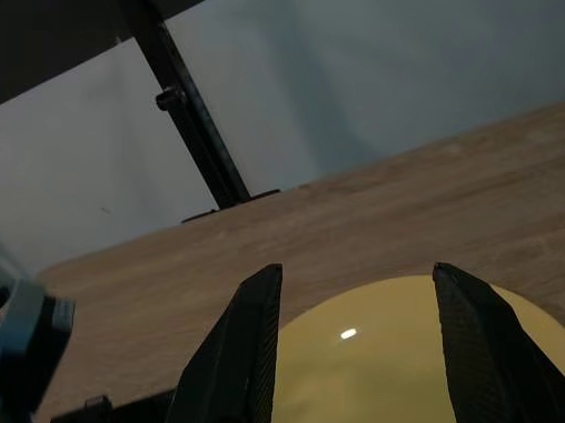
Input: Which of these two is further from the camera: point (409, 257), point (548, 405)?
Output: point (409, 257)
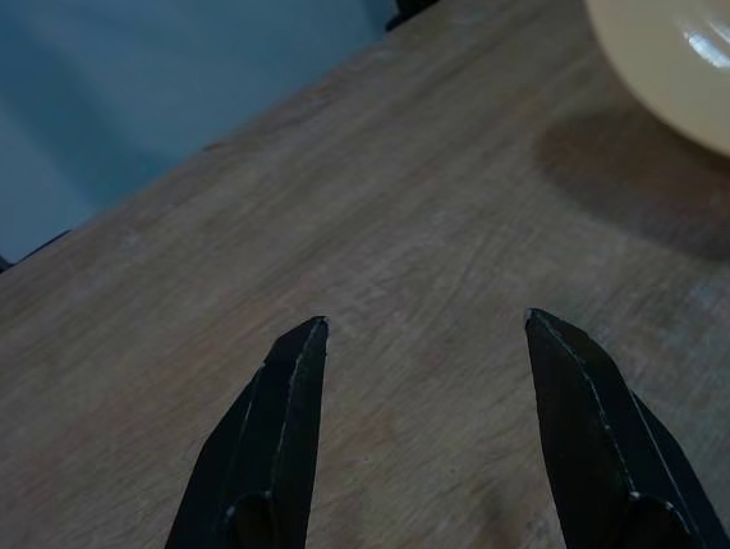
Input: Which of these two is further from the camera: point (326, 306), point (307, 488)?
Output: point (326, 306)
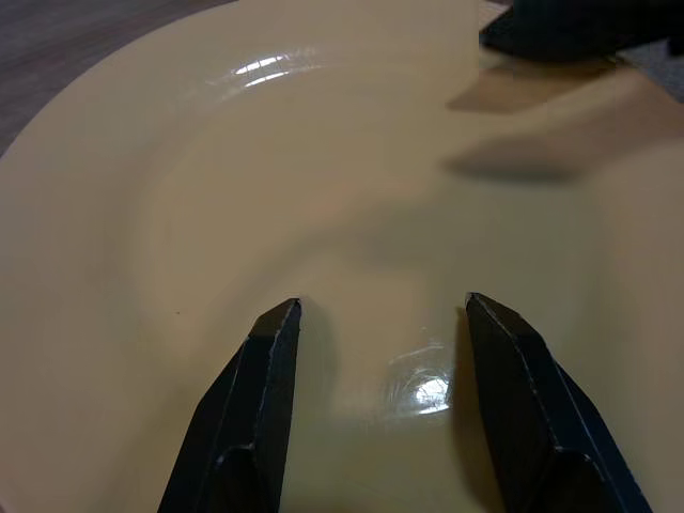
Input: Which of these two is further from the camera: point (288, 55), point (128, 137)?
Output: point (288, 55)
